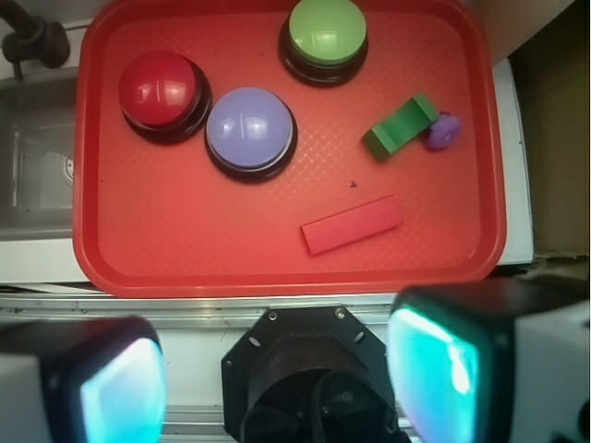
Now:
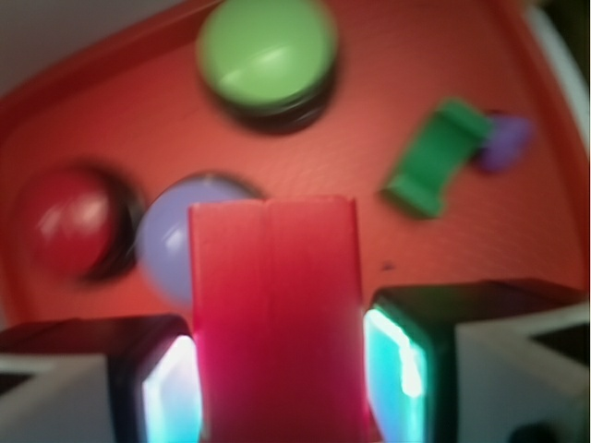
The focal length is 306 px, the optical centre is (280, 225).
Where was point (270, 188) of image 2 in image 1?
[296, 116]
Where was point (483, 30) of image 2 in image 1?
[455, 67]
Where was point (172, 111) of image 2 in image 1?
[248, 48]
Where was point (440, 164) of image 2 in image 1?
[402, 129]
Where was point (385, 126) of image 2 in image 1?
[378, 103]
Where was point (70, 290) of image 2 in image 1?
[136, 140]
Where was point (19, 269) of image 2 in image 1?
[99, 115]
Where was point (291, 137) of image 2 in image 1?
[319, 89]
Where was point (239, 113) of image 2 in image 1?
[294, 62]
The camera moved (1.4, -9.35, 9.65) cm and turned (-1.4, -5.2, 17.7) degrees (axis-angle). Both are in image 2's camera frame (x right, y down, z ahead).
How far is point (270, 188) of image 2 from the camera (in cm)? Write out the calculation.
Same point in image 1: (296, 116)
Lens distortion: small
With the camera's turn undone = (296, 116) rotated by (1.4, 5.2, -17.7) degrees = (288, 103)
Disparity in y = 103 - 188 = -85 px
Pixels from centre = 103 - 225 = -122 px
Depth = (focal length * move down - pixels from centre * move ahead) / disparity = (306 * (-9.35) - (-122) * 9.65) / (-85) = (-2861.1 - (-1177.3)) / (-85) = -1683.8 / (-85) = 19.8 cm
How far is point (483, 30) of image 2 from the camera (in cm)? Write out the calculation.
Same point in image 1: (455, 67)
Lens distortion: too large to triangulate
Estimated depth ≈ 18.3 cm
